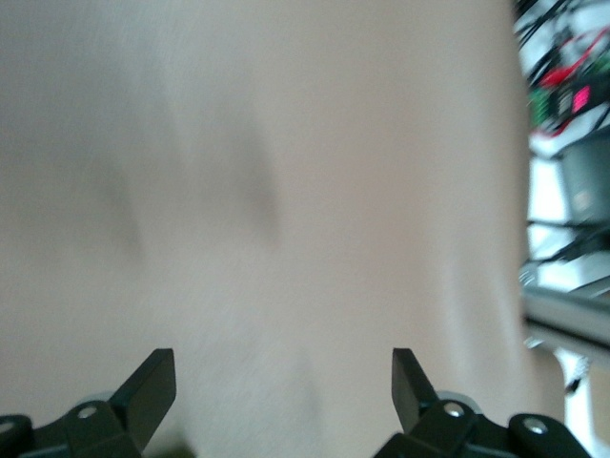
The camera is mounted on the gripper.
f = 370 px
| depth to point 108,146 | 21.6 centimeters |
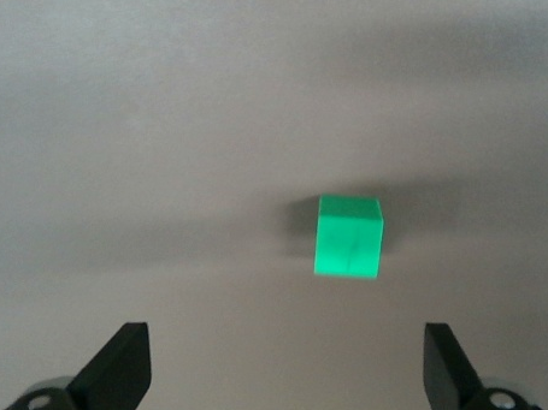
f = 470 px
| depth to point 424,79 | 24.6 centimeters |
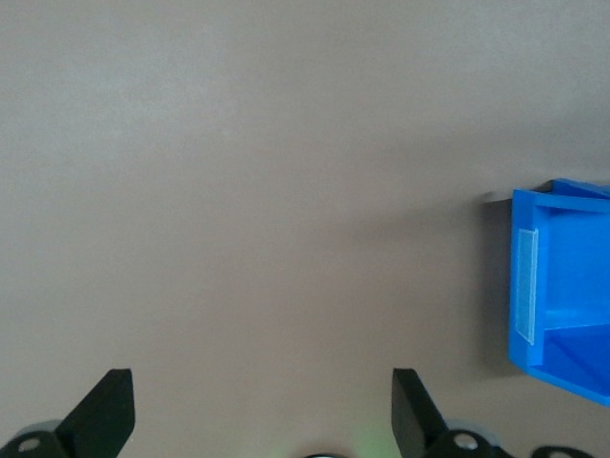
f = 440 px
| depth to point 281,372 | 66.4 centimeters |
